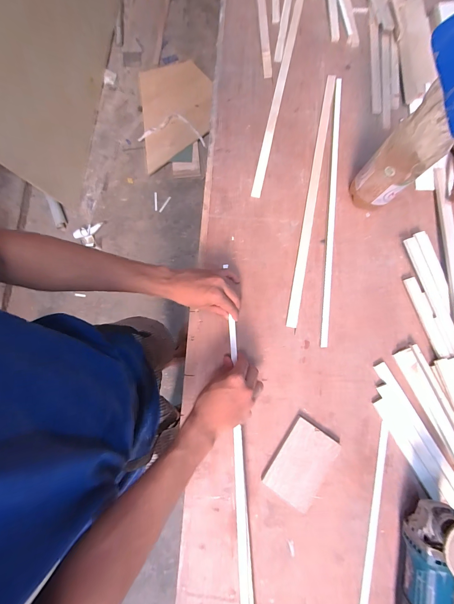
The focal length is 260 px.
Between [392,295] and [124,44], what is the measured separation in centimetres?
229.1

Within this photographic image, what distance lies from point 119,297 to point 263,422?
114.6 centimetres

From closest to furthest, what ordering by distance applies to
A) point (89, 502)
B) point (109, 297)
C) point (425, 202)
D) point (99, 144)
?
point (89, 502) → point (425, 202) → point (109, 297) → point (99, 144)

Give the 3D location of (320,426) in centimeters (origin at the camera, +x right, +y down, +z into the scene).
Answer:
(17.3, 22.7, 48.7)

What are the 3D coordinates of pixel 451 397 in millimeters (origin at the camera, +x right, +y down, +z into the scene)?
(412, 174, 476)

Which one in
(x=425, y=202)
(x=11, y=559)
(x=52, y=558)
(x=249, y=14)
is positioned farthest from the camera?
(x=249, y=14)

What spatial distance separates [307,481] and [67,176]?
1.670 meters

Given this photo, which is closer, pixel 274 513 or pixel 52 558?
pixel 52 558

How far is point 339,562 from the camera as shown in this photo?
462mm

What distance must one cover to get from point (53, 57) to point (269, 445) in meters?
1.692

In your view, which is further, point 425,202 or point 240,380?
point 425,202

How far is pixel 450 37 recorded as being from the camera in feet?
0.826

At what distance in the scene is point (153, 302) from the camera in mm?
1417

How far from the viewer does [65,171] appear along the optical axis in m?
1.378

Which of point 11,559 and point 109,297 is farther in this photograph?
point 109,297

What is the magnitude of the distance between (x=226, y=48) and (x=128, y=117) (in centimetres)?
125.7

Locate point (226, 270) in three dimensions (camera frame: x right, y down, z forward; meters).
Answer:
(0.000, -0.062, 0.502)

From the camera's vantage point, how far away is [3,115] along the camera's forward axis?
1064 mm

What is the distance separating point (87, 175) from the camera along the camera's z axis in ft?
4.921

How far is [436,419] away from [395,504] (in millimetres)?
165

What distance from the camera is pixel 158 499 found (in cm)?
33.1

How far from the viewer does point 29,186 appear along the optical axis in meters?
1.487

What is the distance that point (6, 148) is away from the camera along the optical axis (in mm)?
1123
